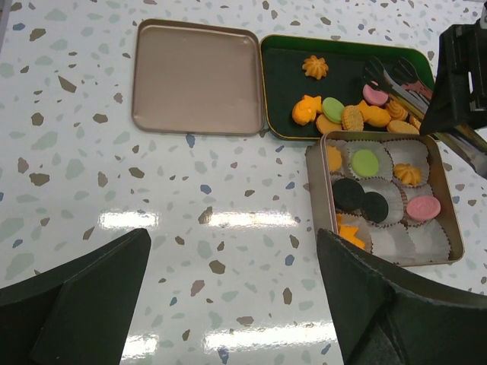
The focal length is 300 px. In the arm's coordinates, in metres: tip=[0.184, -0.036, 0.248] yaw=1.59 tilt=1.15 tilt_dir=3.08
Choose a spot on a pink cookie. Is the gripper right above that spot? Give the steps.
Pink cookie: at (423, 208)
Going straight down, the gripper lands at: (204, 260)
Offset right in the picture ≈ 0.308 m
Offset up in the picture ≈ 0.075 m
Picture right, in the arm's axes = (cos(yaw), sin(yaw)) = (cos(1.59), sin(1.59)) = (-0.019, 1.000)
Picture up, in the arm's axes = (-sin(yaw), cos(yaw)) = (-1.000, -0.019)
Move = offset right × picture right + offset up × picture up = 0.308 × (-0.019, 1.000) + 0.075 × (-1.000, -0.019) = (-0.081, 0.307) m
Goal = tip + move = (0.184, -0.036) + (-0.081, 0.307) = (0.103, 0.271) m
Distance to move = √((-0.081)² + 0.307²) = 0.318 m
Lined up (within 0.02 m)? 0.318 ≥ 0.02, so no
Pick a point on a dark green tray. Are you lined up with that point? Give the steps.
Dark green tray: at (286, 84)
Going straight down, the gripper lands at: (204, 260)
Offset right in the picture ≈ 0.116 m
Offset up in the picture ≈ 0.276 m
Picture right, in the arm's axes = (cos(yaw), sin(yaw)) = (cos(1.59), sin(1.59)) = (-0.019, 1.000)
Picture up, in the arm's axes = (-sin(yaw), cos(yaw)) = (-1.000, -0.019)
Move = offset right × picture right + offset up × picture up = 0.116 × (-0.019, 1.000) + 0.276 × (-1.000, -0.019) = (-0.278, 0.111) m
Goal = tip + move = (0.184, -0.036) + (-0.278, 0.111) = (-0.094, 0.075) m
Distance to move = √((-0.278)² + 0.111²) = 0.299 m
Lined up (within 0.02 m)? 0.299 ≥ 0.02, so no
